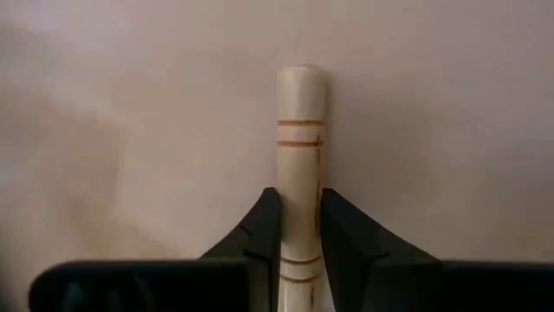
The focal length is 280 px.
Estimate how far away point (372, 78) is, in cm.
9.6
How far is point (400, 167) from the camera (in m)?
0.097
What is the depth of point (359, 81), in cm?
9.8
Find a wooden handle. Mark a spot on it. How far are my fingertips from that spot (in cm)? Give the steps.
Where the fingertips would meet: pixel (302, 202), depth ≈ 10.9 cm
Wooden handle: pixel (300, 87), depth ≈ 9.3 cm
Forward = object depth - fingertip depth = 9.3 - 10.9 = -1.6 cm
Right of the fingertips ≈ -0.2 cm
Down from the fingertips ≈ -4.1 cm
Total distance = √(forward² + right² + down²) = √((-1.6)² + (-0.2)² + (-4.1)²) = 4.4 cm
